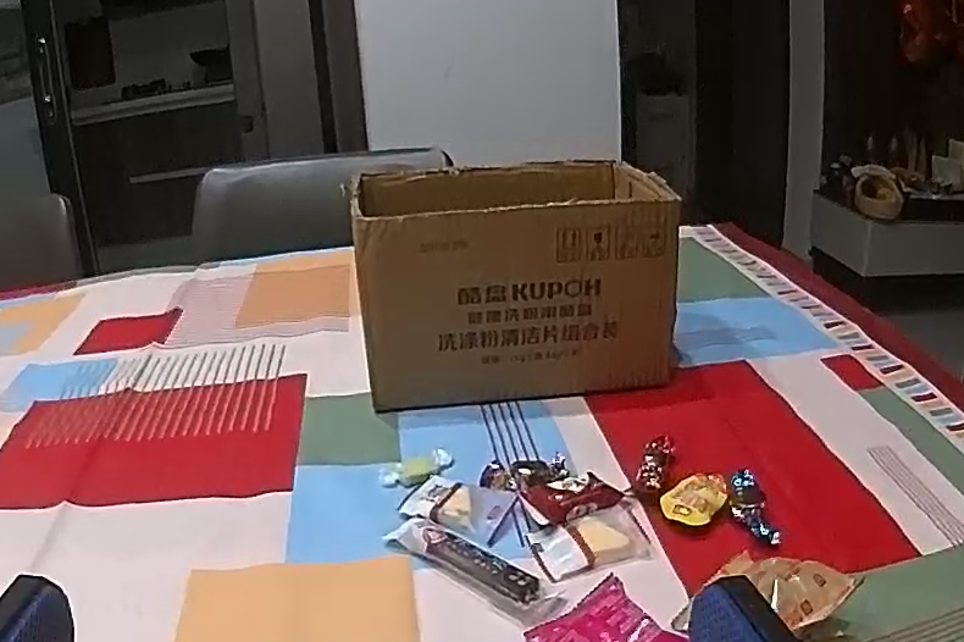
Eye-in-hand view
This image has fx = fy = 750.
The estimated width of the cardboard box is 23 cm.
